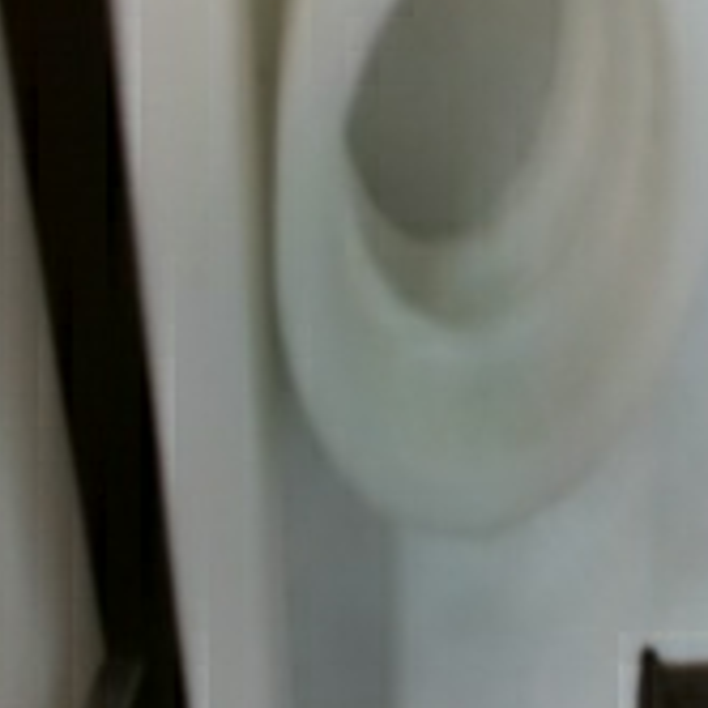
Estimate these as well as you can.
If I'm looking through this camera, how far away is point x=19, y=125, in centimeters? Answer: 7cm
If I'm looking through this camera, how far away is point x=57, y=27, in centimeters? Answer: 7cm
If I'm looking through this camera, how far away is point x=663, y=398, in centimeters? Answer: 9cm
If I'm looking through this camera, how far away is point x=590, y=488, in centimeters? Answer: 9cm
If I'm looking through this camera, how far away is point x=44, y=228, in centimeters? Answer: 7cm
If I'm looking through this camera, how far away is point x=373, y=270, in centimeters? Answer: 7cm
